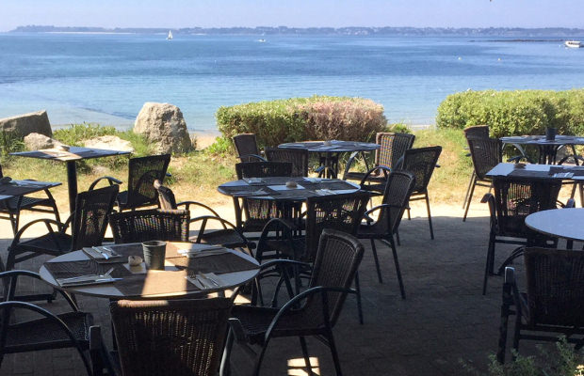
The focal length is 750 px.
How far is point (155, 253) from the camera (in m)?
3.588
